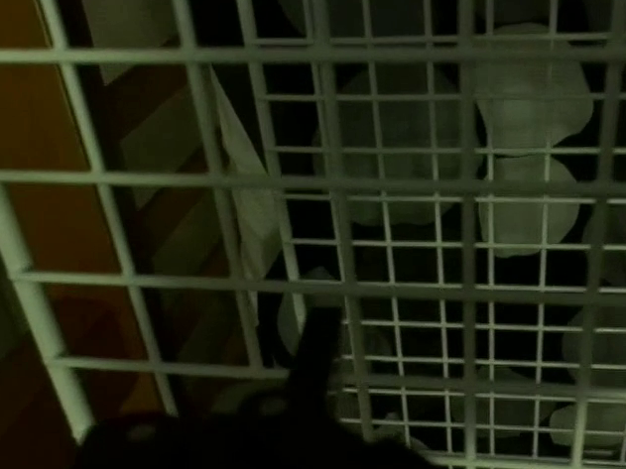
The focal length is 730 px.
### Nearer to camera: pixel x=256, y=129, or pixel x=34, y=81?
Pixel x=34, y=81.

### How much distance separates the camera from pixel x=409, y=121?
~515 mm.

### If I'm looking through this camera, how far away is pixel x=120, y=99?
~529 mm.

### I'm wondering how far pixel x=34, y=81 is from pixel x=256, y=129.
~155 mm.

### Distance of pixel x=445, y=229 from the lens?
~545 mm.

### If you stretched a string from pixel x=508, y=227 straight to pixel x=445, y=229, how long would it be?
~48 mm.

